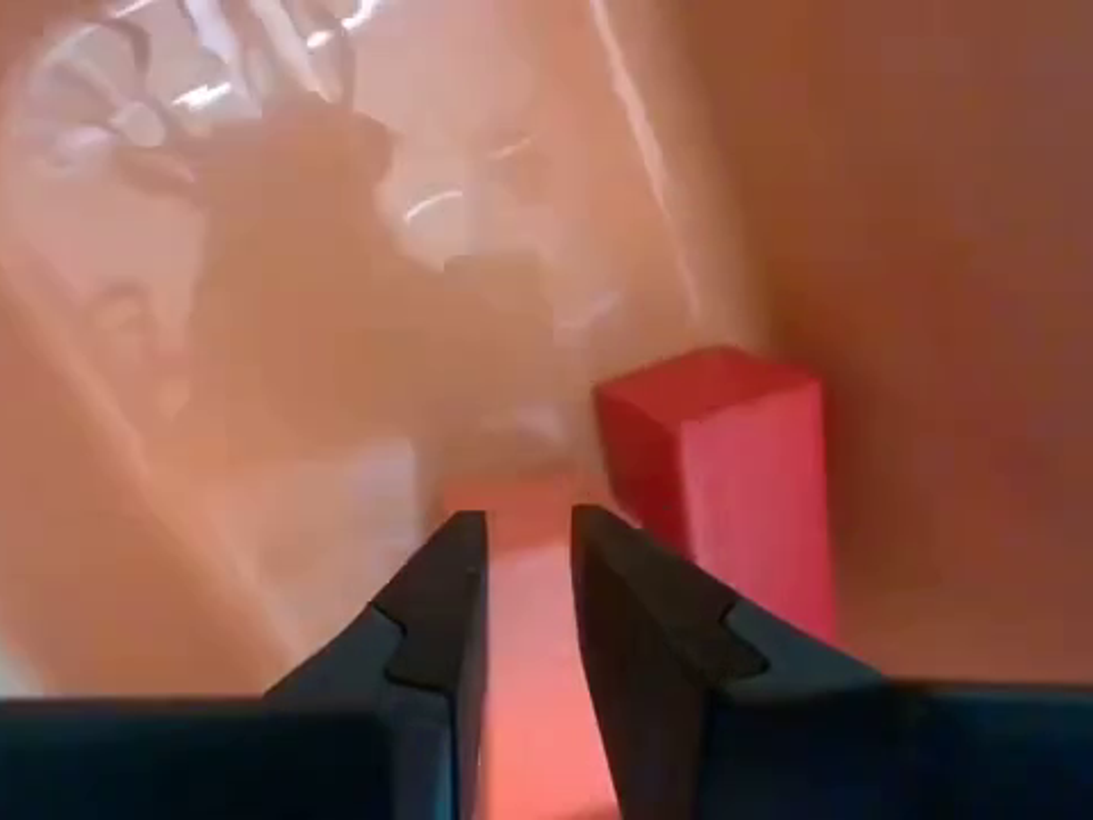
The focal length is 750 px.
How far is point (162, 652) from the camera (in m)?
0.145
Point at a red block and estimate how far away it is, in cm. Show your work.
Location: (709, 420)
Edge pixels: (619, 503), (824, 490)
Size in pixels = √((824 - 619)² + (503 - 490)²) = 205 px
Real size ≈ 3.7 cm
Depth = focal length × real size / size in pixels = 750 × 3.7 / 205 = 13.5 cm
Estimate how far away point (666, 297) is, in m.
0.146
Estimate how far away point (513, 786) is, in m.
0.135
